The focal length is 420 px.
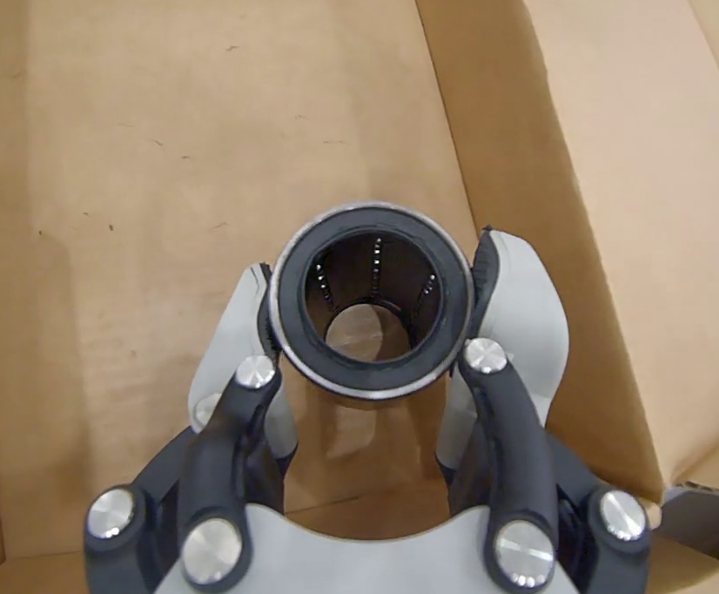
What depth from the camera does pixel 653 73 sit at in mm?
161

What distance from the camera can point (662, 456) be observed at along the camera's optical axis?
0.109m

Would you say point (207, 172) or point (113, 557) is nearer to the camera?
point (113, 557)

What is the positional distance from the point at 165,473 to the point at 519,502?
0.064 m

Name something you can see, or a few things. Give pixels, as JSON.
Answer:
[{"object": "hollow steel cylinder", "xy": [375, 367]}]

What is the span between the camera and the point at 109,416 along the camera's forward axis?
6.48 inches

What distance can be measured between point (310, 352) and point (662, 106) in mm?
176

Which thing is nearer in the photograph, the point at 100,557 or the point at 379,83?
the point at 100,557

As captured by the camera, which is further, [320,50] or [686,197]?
[320,50]

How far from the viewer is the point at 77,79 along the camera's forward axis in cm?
18.0

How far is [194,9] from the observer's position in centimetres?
18.8

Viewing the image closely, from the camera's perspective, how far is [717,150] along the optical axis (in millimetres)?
184

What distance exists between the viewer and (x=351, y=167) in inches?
7.19

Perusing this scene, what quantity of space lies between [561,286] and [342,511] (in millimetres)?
114

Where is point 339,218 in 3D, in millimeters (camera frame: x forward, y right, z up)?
(113, -6, 21)

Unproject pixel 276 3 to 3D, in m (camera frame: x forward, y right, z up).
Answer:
(0.191, -0.041, 0.141)

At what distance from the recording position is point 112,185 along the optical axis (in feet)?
0.575

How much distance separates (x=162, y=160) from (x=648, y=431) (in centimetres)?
20.2
